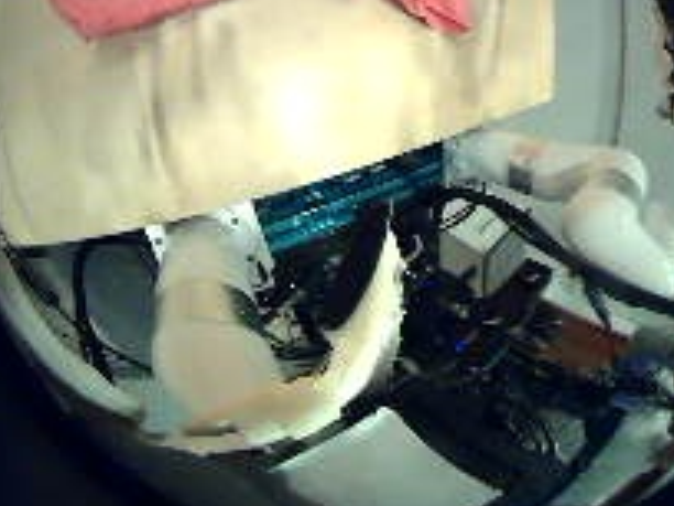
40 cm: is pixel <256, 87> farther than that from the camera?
no
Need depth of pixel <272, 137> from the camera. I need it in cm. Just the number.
23.5
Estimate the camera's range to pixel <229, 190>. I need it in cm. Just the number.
25.4
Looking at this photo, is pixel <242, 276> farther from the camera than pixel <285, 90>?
yes
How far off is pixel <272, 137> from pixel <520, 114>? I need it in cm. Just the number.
121.2
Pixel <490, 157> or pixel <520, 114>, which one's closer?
pixel <490, 157>
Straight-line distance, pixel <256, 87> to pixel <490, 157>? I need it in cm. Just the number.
35.8
